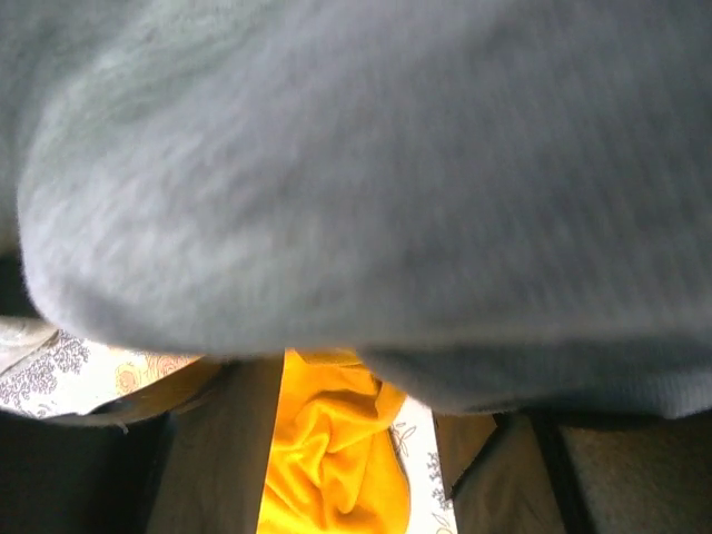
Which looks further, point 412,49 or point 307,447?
point 307,447

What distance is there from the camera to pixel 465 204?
0.203ft

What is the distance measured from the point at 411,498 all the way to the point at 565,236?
0.201m

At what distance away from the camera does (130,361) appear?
0.296 meters

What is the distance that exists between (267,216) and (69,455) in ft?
0.136

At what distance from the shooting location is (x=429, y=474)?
0.215 m

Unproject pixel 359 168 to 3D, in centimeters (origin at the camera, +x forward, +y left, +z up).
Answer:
(6.6, 0.0, 1.6)

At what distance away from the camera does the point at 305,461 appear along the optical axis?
0.749ft

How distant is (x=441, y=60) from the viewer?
63mm

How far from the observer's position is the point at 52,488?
0.122 feet

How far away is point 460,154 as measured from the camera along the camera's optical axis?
2.43 inches

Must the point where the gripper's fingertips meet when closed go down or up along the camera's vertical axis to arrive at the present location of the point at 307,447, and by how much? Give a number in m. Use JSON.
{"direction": "down", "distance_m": 0.074}

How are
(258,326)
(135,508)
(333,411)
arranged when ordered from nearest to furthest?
(135,508), (258,326), (333,411)

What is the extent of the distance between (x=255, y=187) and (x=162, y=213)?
17 millimetres

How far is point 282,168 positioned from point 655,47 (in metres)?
0.053

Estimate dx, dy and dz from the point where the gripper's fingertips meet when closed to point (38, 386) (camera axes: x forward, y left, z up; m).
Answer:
(0.193, 0.253, -0.073)

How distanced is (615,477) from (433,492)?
0.654 ft

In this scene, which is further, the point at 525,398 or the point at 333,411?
the point at 333,411

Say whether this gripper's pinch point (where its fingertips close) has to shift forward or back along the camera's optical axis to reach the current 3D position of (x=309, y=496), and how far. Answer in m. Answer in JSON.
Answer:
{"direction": "forward", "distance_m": 0.081}

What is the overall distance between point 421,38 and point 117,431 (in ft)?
0.208

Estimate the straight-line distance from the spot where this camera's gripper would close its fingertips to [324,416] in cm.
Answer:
9.0

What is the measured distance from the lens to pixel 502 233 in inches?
2.39

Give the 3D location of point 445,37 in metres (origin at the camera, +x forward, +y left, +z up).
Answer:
(0.063, -0.013, 0.034)

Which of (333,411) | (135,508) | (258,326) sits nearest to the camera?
(135,508)

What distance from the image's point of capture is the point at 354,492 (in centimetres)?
22.2

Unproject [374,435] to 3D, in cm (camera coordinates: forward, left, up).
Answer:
(21.7, -0.9, -8.1)

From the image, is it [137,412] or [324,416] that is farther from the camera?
[324,416]
